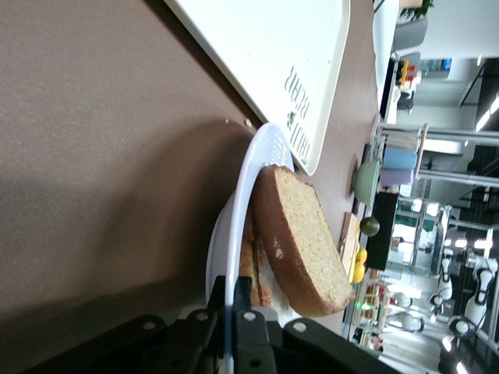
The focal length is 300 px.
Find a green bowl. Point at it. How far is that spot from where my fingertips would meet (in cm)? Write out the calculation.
Where the fingertips would meet: pixel (232, 304), depth ≈ 16.4 cm
Green bowl: pixel (368, 173), depth ≈ 83.4 cm
Forward = object depth - fingertip depth = 83.4 - 16.4 = 67.0 cm
Right of the fingertips ≈ 33.2 cm
Down from the fingertips ≈ -10.9 cm
Straight-line distance = sqrt(forward^2 + right^2 + down^2) = sqrt(67.0^2 + 33.2^2 + (-10.9)^2) = 75.6 cm
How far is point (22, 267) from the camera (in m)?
0.108
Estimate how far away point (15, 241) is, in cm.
10.4
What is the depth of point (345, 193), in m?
0.771
